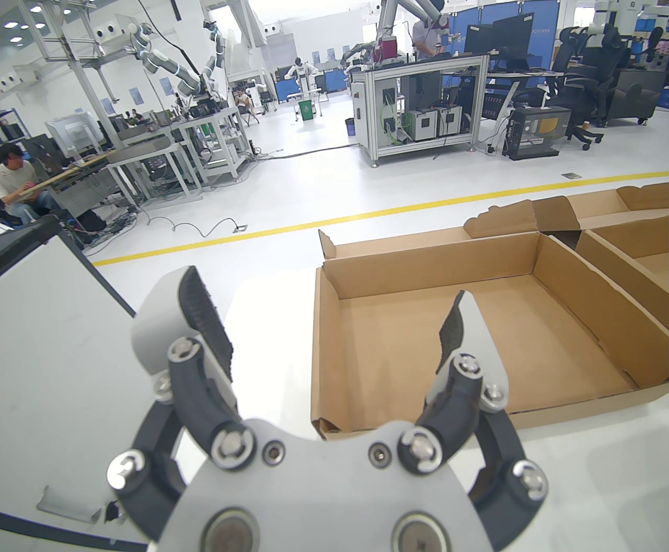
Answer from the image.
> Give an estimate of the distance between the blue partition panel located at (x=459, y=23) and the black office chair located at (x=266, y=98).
449.6 cm.
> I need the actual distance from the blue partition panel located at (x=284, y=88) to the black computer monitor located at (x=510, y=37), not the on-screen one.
509.7 cm.
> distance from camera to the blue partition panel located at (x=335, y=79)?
559.3 cm.
